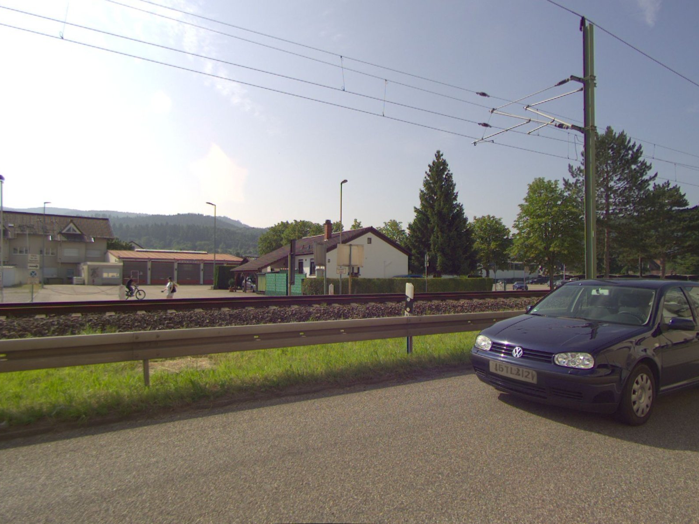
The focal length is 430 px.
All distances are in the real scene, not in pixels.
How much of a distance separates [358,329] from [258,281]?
32.9 metres

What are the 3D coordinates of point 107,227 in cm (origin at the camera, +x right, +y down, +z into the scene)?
(-4384, -602, 7545)

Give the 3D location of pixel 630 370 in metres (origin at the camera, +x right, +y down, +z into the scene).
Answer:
(3.03, 1.13, 4.83)

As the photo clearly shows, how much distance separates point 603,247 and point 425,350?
159ft

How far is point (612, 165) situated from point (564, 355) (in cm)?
5229

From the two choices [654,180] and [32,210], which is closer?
[654,180]

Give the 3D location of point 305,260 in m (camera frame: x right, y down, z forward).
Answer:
(-4.05, -0.09, 38.93)

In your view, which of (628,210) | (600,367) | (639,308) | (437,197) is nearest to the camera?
(600,367)

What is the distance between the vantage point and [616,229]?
4478 centimetres

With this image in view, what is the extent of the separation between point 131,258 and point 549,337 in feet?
229

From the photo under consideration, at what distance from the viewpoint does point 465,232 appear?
43.8m

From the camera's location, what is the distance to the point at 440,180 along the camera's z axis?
145ft

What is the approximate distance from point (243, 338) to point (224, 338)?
24 centimetres

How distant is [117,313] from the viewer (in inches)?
334

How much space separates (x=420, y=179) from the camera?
44570 mm

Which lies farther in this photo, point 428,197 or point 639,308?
point 428,197

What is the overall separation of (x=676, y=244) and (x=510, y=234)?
2082 cm

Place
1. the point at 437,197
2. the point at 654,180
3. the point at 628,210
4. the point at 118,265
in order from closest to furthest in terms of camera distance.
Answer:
the point at 437,197, the point at 628,210, the point at 654,180, the point at 118,265

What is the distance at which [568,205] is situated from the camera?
4310 cm

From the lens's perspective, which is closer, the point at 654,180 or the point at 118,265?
the point at 654,180

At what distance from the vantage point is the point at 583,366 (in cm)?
516

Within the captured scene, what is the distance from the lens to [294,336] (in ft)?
19.1

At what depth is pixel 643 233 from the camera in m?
44.4
